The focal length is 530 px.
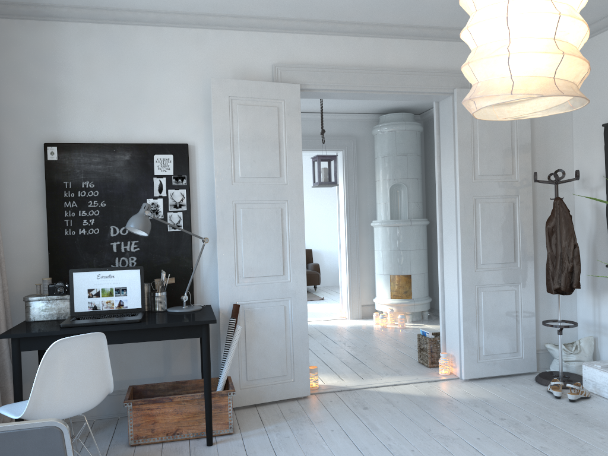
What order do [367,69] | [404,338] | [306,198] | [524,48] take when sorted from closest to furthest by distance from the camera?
[524,48], [367,69], [404,338], [306,198]

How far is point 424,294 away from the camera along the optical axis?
6886 mm

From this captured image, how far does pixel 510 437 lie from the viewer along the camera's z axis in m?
3.11

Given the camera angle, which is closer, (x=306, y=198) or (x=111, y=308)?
(x=111, y=308)

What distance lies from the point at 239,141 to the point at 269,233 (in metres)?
0.70

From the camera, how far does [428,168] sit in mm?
7395

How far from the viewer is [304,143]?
705 centimetres

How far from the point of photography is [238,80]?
147 inches

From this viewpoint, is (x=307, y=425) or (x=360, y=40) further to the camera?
(x=360, y=40)

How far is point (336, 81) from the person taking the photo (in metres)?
4.01

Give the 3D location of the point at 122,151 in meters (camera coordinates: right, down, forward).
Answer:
(-1.26, -0.60, 3.65)

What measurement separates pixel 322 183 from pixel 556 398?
2881mm

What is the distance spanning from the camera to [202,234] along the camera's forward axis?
383 centimetres

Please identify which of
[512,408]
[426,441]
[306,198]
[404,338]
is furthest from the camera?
[306,198]

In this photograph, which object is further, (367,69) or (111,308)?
(367,69)

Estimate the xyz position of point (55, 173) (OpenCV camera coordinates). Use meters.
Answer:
(-1.68, -0.43, 3.56)

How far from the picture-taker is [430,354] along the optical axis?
4.77 meters

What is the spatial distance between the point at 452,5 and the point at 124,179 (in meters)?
2.61

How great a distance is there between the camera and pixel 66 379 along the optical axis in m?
2.44

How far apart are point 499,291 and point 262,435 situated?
2.26 m

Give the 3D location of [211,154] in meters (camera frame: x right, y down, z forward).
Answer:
(-0.68, -0.61, 3.84)

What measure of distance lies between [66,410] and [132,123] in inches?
80.7

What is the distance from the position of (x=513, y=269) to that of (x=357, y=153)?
343 centimetres
